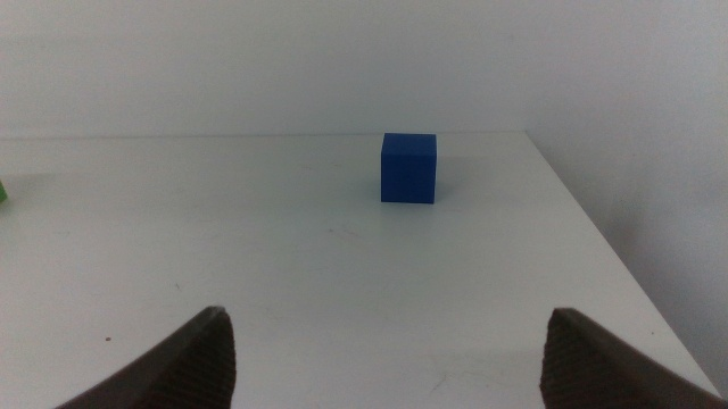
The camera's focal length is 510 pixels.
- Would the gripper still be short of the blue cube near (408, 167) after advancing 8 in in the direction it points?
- Yes.
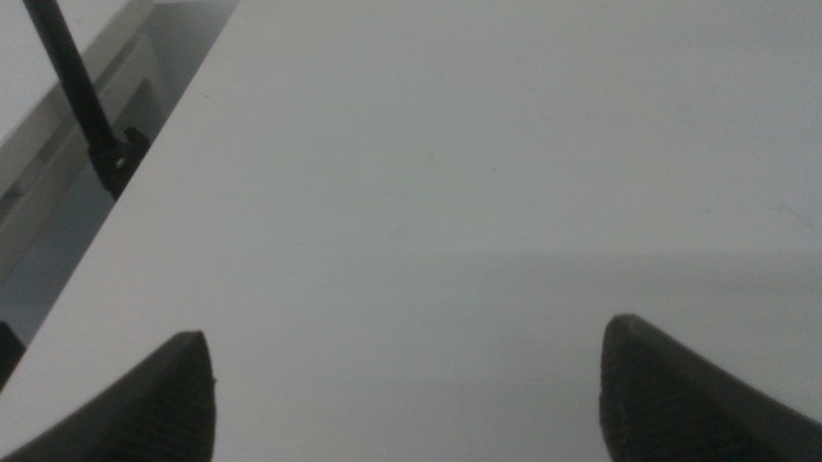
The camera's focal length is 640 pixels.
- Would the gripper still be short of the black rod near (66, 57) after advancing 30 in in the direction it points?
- No.
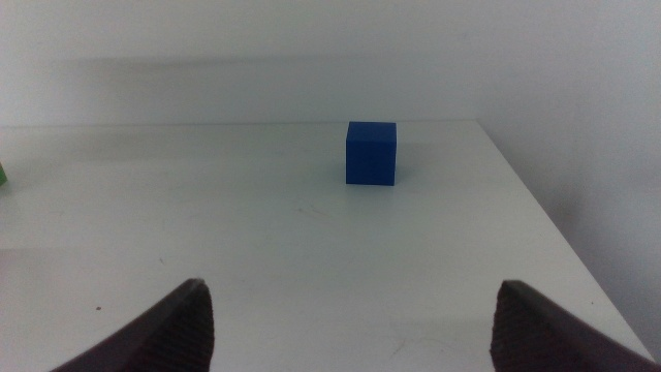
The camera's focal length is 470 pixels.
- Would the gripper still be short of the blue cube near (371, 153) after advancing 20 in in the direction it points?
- No.
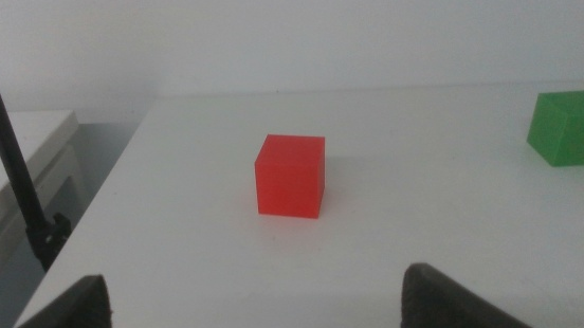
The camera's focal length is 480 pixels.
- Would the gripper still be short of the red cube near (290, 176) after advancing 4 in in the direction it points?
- Yes.
